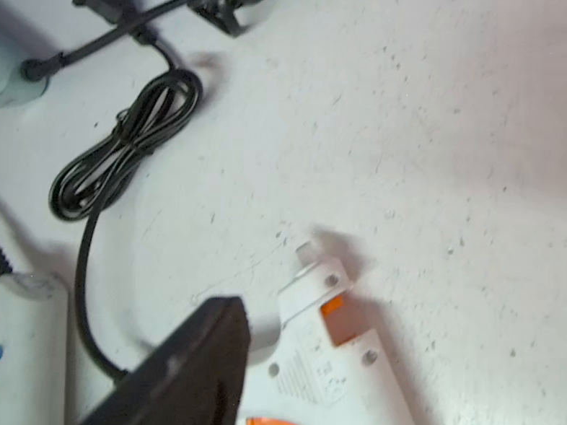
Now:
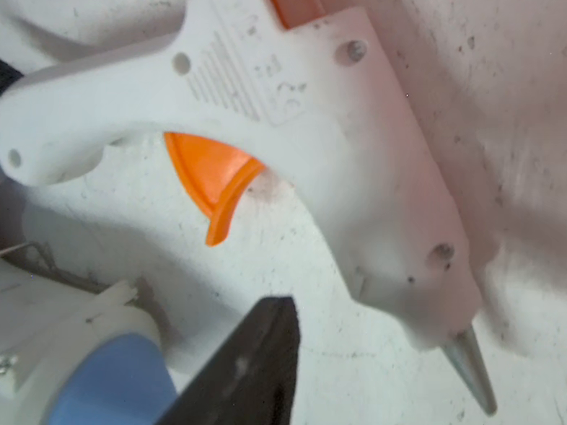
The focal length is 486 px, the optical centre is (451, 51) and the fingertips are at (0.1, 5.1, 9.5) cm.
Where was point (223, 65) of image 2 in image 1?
[299, 369]
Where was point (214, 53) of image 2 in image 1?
[294, 362]
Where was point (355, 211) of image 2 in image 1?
out of view
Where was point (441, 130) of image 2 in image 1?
[417, 402]
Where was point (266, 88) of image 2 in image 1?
[322, 382]
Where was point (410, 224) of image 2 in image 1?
out of view
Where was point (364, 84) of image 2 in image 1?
[376, 375]
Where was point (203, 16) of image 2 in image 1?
[290, 340]
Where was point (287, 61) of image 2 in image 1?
[335, 365]
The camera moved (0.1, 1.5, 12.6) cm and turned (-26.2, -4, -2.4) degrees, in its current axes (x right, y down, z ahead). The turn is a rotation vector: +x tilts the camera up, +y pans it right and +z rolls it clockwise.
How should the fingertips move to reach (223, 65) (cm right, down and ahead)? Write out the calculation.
In image 1: (299, 369)
Lens distortion: small
With the camera's turn undone = (299, 369) rotated by (26.2, 4, 2.4) degrees = (349, 103)
Disparity in x = 349 - 223 = 126 px
Pixels from centre = 349 - 451 = -102 px
Depth = (focal length · move right - pixels from centre · move ahead) / disparity = (486 · 0.1 - (-102) · 12.6) / 126 = (48.6 - (-1285.2)) / 126 = 1333.8 / 126 = 10.6 cm
Right of the camera = (x - centre x) · depth / focal length = (223 - 451) · 10.6 / 486 = -5.0 cm
Down from the camera = (y - centre y) · depth / focal length = (65 - 51) · 10.6 / 486 = 0.3 cm
From the fingertips = (right, down, depth) - fingertips = (-5.0, 0.3, 10.6) - (0.1, 5.1, 9.5) = (-5.1, -4.8, 1.1) cm
Would closing now pinch that exact spot? no
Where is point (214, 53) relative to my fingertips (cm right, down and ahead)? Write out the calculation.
In image 1: (294, 362)
Lens distortion: small
With the camera's turn undone = (294, 362) rotated by (26.2, 4, 2.4) degrees = (345, 98)
Disparity in x = 345 - 214 = 131 px
Pixels from centre = 345 - 451 = -106 px
Depth = (focal length · move right - pixels from centre · move ahead) / disparity = (486 · 0.1 - (-106) · 12.6) / 131 = (48.6 - (-1335.6)) / 131 = 1384.2 / 131 = 10.6 cm
Right of the camera = (x - centre x) · depth / focal length = (214 - 451) · 10.6 / 486 = -5.2 cm
Down from the camera = (y - centre y) · depth / focal length = (53 - 51) · 10.6 / 486 = 0.0 cm
From the fingertips = (right, down, depth) - fingertips = (-5.2, 0.0, 10.6) - (0.1, 5.1, 9.5) = (-5.3, -5.1, 1.1) cm
Would closing now pinch that exact spot? no
